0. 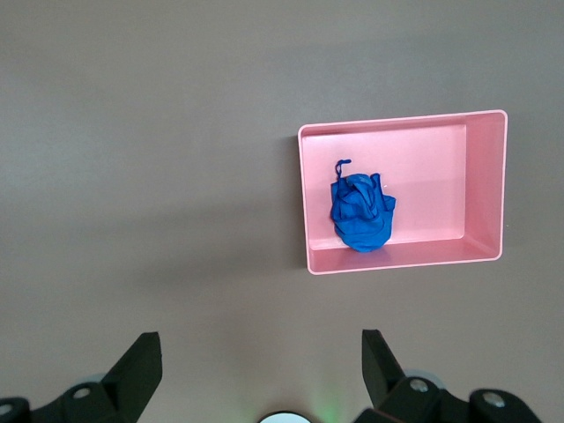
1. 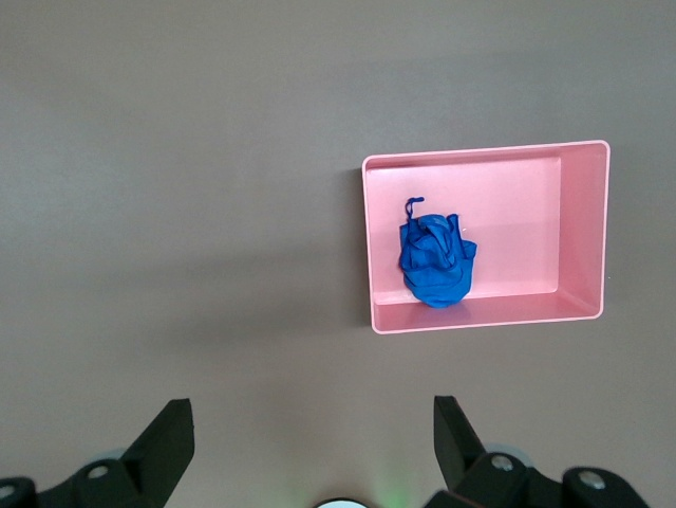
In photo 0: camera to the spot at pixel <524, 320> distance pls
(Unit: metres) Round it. 0.68 meters
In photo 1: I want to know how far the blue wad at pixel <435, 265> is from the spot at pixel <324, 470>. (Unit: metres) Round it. 0.41 meters
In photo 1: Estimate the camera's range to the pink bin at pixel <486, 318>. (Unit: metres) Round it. 0.59 meters
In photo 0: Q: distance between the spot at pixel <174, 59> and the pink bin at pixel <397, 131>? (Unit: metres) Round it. 0.41 meters
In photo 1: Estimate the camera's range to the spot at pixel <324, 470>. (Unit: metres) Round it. 0.71 meters
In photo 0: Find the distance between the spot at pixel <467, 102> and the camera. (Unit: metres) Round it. 0.60 meters
